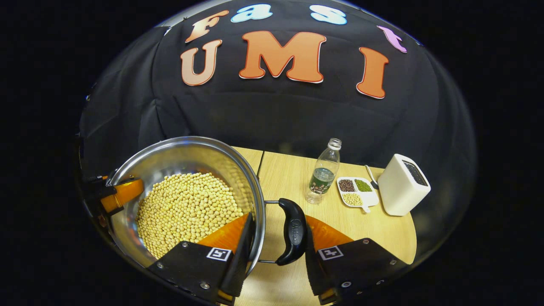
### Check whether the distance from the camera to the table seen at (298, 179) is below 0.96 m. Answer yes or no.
yes

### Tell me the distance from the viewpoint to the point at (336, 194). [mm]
390 mm

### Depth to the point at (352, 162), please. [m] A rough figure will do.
0.64 m

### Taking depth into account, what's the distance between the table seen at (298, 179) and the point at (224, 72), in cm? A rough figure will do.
60 cm

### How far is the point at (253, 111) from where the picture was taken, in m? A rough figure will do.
0.57 m

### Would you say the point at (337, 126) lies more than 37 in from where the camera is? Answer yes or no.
no

